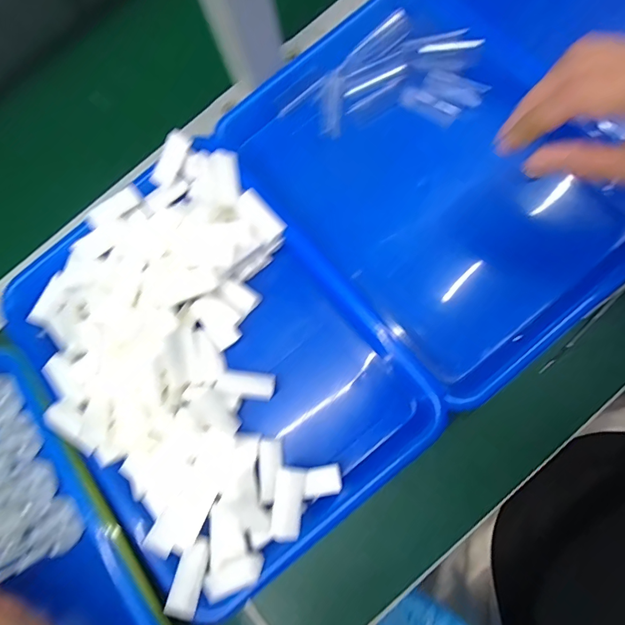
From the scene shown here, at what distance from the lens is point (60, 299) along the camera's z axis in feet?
1.215

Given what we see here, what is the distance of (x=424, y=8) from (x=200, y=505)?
465 mm

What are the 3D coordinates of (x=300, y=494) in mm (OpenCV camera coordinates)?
(-9, 137, 311)

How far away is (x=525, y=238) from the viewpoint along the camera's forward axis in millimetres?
396

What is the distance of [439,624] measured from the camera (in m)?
0.295

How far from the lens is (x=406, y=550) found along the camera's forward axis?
33.7cm

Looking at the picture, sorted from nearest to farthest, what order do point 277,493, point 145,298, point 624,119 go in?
point 624,119, point 277,493, point 145,298

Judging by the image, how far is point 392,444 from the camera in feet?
1.055

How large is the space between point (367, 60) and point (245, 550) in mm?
427

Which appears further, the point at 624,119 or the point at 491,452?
the point at 491,452

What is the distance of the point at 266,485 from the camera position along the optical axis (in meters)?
0.318

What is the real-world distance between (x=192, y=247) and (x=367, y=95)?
21.2cm

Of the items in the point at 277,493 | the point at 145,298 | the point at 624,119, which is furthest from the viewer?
the point at 145,298

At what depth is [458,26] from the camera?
0.362 metres

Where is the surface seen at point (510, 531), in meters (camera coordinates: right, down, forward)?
(0.186, 0.206, 0.389)

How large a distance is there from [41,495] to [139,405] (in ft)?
0.374

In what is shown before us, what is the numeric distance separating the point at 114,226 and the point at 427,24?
1.087ft

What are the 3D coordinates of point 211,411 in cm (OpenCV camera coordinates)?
(-8.0, 7.8, 32.9)

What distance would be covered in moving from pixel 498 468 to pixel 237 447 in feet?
0.709

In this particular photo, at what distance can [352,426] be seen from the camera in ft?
1.093

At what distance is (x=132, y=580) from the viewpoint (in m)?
0.304

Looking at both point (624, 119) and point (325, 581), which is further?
point (325, 581)
